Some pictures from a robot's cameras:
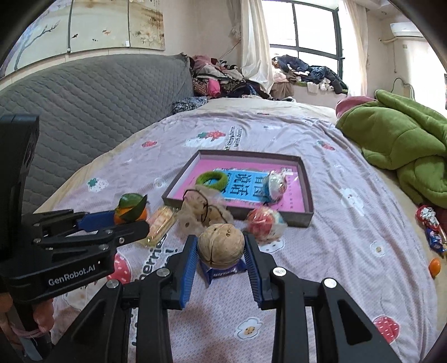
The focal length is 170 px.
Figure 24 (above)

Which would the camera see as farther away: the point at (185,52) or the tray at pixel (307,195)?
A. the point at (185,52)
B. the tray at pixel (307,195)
A. the point at (185,52)

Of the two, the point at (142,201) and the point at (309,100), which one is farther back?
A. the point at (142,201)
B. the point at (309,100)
B. the point at (309,100)

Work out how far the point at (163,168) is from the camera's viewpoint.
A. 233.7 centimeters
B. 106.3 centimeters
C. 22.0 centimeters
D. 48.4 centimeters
D. 48.4 centimeters

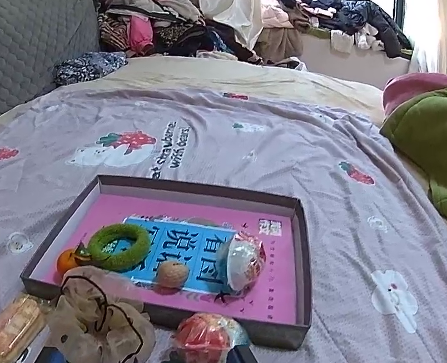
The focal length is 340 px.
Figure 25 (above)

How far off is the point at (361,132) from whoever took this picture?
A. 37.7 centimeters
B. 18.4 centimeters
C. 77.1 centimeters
C. 77.1 centimeters

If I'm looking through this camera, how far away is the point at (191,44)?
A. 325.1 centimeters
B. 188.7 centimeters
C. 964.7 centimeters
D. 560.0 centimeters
B. 188.7 centimeters

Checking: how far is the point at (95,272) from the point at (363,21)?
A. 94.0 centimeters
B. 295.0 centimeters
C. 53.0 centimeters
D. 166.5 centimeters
B. 295.0 centimeters

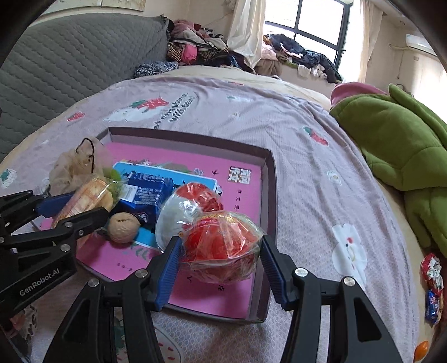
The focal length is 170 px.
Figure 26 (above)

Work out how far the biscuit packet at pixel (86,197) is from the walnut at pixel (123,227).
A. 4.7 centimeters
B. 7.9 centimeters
A. 4.7 centimeters

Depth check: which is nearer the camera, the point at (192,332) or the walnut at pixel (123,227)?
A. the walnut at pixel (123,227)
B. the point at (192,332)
B. the point at (192,332)

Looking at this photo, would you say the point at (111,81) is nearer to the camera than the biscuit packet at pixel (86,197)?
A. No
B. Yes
A. No

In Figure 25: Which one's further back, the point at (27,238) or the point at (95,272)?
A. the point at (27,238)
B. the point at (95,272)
A. the point at (27,238)

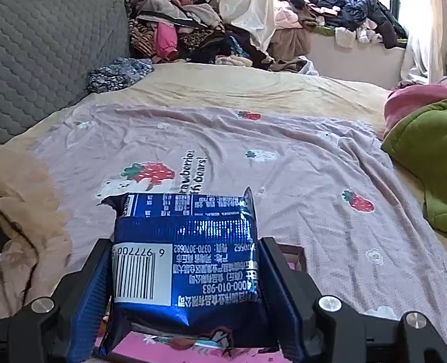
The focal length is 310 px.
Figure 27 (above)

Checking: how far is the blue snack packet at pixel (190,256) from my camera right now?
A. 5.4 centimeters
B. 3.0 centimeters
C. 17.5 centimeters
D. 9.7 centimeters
D. 9.7 centimeters

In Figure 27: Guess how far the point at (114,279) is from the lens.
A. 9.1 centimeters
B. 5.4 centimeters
A. 9.1 centimeters

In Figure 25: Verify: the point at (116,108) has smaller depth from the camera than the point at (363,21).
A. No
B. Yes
B. Yes

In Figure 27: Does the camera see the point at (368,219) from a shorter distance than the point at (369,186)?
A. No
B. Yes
B. Yes

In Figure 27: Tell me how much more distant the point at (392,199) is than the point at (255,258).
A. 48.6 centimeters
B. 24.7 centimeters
A. 48.6 centimeters

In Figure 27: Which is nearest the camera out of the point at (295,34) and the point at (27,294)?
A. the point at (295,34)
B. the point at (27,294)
B. the point at (27,294)

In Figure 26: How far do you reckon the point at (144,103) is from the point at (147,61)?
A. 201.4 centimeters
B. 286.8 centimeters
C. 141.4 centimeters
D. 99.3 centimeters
D. 99.3 centimeters

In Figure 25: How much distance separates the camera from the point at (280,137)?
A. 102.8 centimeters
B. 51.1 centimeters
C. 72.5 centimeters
C. 72.5 centimeters

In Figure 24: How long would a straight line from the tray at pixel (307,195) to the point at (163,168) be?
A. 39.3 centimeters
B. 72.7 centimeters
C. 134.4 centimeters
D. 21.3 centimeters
A. 39.3 centimeters

